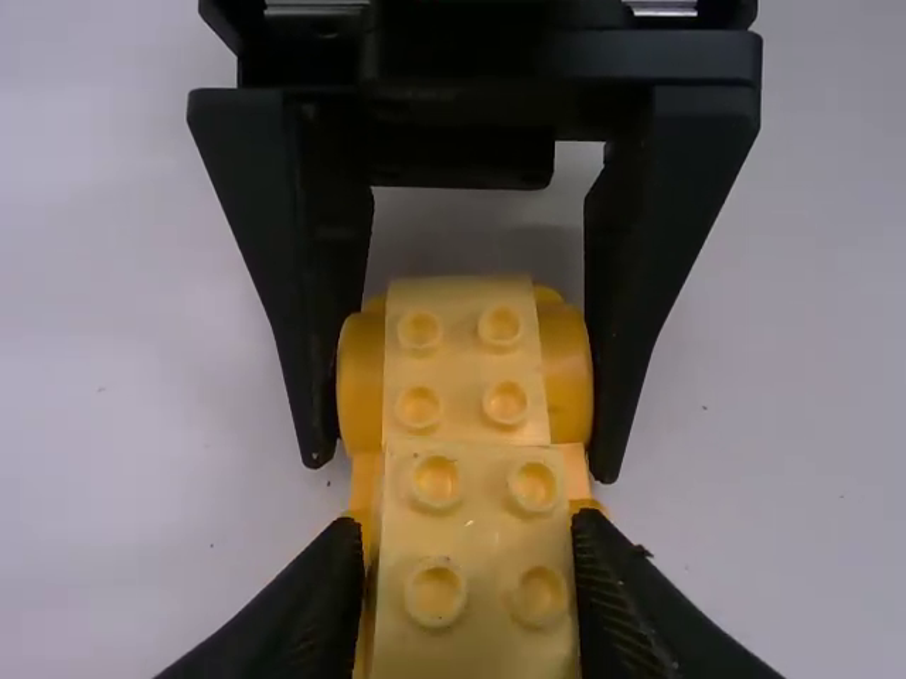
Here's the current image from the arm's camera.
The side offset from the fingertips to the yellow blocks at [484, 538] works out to 0.1 in to the right.
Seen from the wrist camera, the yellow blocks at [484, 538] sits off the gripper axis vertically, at 0.1 in up.
